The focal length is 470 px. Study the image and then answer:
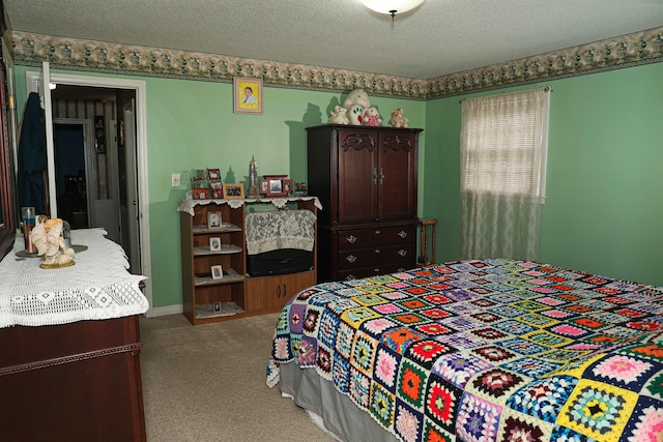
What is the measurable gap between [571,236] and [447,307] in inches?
95.2

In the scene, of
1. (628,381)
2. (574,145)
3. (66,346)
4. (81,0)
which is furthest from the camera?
(574,145)

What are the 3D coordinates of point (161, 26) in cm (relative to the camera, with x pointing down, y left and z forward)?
(-143, 125, 348)

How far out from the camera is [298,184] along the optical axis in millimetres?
4809

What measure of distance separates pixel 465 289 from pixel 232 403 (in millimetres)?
1542

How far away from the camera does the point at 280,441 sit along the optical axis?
96.4 inches

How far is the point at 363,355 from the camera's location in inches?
83.4

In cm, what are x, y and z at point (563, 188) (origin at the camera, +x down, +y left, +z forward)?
(-29, -209, 426)

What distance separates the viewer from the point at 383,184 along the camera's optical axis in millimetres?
5000

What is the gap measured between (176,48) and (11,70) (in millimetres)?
1279

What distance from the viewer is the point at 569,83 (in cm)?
414

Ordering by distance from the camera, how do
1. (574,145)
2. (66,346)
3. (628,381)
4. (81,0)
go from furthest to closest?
(574,145) → (81,0) → (66,346) → (628,381)

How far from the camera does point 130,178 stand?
16.3 ft

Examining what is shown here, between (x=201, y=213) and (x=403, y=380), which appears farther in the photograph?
(x=201, y=213)

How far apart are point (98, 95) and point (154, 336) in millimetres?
3847

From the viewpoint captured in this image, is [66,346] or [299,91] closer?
[66,346]

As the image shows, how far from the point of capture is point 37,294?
5.16ft

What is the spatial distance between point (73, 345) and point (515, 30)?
3513 millimetres

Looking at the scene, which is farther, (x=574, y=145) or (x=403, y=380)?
(x=574, y=145)

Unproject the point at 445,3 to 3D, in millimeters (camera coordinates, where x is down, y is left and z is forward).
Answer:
(-1356, -713, 2945)

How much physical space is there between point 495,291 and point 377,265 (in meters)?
2.34

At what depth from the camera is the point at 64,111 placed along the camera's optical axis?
6.64m

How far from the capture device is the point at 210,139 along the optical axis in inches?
177
